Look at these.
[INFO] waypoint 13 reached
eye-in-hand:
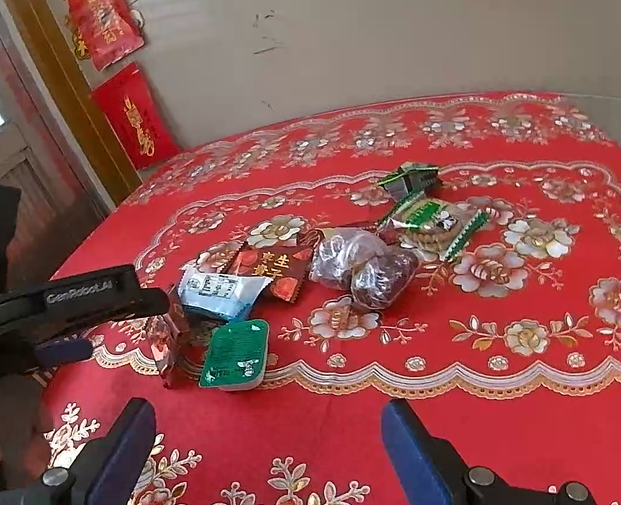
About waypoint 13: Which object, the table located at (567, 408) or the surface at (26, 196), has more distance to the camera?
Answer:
surface at (26, 196)
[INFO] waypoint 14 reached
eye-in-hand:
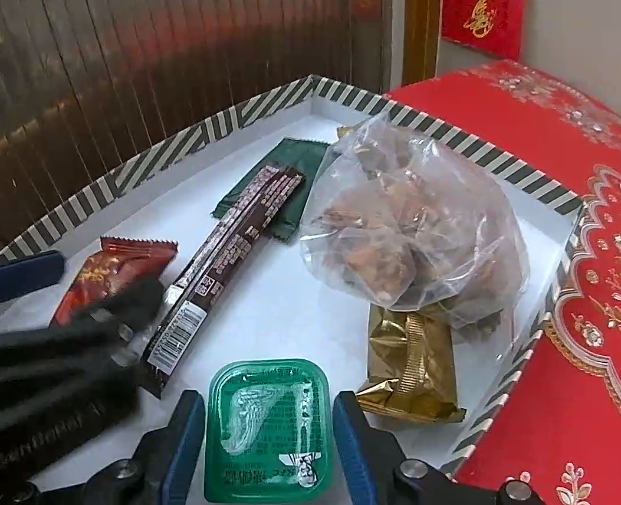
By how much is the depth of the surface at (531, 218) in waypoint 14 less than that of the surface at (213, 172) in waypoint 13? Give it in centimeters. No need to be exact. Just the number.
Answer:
38
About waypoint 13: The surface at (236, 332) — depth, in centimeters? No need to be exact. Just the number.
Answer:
24
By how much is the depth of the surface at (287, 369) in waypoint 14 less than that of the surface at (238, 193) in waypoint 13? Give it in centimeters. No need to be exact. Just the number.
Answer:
35
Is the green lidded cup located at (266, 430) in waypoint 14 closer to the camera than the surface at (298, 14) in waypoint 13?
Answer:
Yes
